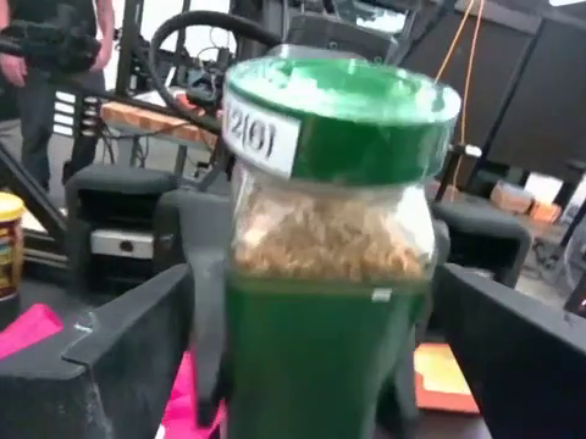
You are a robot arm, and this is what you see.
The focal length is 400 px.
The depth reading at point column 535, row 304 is 3.2 in.
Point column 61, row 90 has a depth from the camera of 62.5 in.
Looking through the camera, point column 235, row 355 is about 3.7 in away.
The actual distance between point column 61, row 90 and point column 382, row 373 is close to 73.3 in.
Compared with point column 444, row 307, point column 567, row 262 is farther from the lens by 133.2 in.
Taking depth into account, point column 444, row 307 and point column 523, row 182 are 220.8 in apart.
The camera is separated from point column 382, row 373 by 3.8 in.
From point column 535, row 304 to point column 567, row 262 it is 163.4 in.
